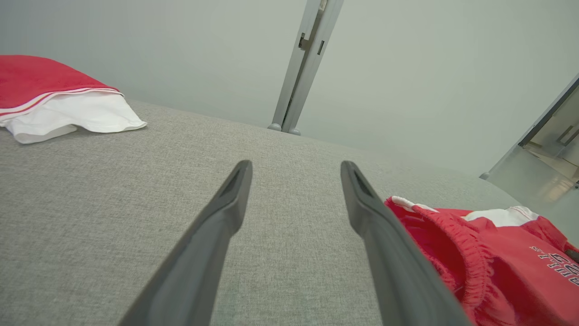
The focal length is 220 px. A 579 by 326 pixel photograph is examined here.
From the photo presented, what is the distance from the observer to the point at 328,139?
0.740m

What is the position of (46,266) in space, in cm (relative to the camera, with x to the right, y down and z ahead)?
(-15.1, 6.8, 12.7)

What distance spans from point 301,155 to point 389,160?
0.651 ft

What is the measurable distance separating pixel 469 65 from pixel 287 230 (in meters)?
0.796

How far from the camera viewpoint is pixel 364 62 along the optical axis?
23.91 inches

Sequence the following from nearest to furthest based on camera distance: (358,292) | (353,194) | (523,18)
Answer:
(353,194) < (358,292) < (523,18)

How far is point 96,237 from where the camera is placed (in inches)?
5.88

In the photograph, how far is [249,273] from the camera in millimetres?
163

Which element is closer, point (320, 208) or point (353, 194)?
point (353, 194)

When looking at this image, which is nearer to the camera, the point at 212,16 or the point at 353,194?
the point at 353,194

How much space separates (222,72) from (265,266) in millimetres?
522

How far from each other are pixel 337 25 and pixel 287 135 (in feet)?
1.159

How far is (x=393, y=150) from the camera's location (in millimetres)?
811

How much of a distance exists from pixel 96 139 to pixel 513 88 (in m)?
1.124

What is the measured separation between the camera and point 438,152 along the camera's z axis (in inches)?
33.61

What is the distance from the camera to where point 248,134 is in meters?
0.334

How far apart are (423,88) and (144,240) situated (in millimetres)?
789

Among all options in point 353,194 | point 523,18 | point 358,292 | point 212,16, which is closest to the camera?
point 353,194

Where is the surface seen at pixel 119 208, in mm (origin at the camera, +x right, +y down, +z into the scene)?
(-135, 41, 171)

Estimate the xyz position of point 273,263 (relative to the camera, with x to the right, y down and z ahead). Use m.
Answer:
(-0.013, 0.085, 0.174)

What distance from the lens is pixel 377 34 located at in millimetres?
569

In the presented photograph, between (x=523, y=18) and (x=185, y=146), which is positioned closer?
(x=185, y=146)

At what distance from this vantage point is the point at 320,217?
8.99 inches
